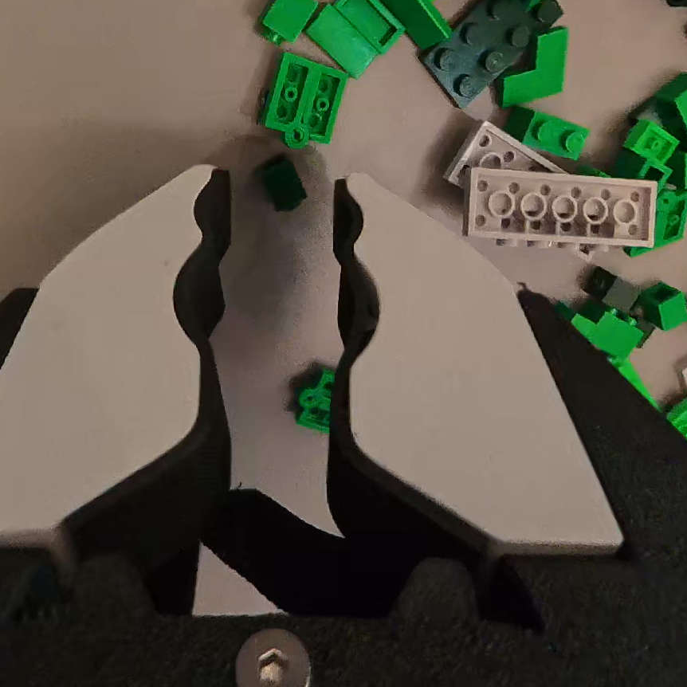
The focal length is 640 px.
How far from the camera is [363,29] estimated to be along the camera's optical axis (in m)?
0.131

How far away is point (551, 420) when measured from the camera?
0.080 metres

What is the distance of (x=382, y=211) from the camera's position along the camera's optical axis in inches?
4.33

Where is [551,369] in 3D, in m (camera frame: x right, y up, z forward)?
(0.026, -0.002, 0.086)

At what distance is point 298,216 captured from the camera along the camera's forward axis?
151 mm

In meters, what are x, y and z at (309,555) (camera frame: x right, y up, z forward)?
(-0.011, -0.058, 0.200)

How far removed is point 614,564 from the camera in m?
0.069

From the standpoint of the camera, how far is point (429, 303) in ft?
0.307

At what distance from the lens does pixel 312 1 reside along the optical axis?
12.0 cm

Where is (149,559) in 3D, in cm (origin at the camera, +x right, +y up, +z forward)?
(-2.2, -2.3, 7.6)

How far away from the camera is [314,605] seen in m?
0.206

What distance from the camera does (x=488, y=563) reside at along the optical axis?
0.225 ft
